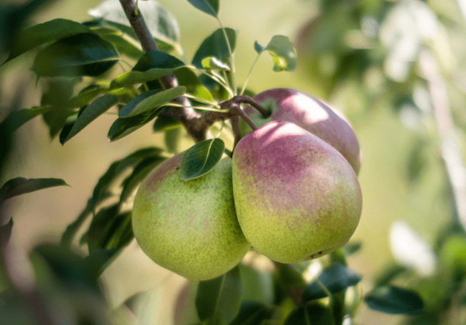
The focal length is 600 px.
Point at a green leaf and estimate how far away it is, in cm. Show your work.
Position in the image: (45, 35)
Endpoints: (10, 51), (83, 25)
Size in the image = √((83 - 10)² + (51 - 25)²) = 77 px
Actual size ≈ 4.6 cm
Depth = focal length · actual size / size in the image = 600 · 4.6 / 77 = 35.8 cm
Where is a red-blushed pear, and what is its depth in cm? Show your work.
Position in the image: (294, 193)
Endpoints: (254, 130), (329, 251)
Size in the image = √((329 - 254)² + (251 - 130)²) = 142 px
Actual size ≈ 7.7 cm
Depth = focal length · actual size / size in the image = 600 · 7.7 / 142 = 32.5 cm
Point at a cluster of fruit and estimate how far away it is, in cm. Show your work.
Position in the image: (258, 194)
Endpoints: (141, 247), (358, 147)
Size in the image = √((358 - 141)² + (247 - 147)²) = 239 px
Actual size ≈ 13.7 cm
Depth = focal length · actual size / size in the image = 600 · 13.7 / 239 = 34.4 cm
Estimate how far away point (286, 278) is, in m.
0.460
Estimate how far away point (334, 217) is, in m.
0.311
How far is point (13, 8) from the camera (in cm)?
19.9
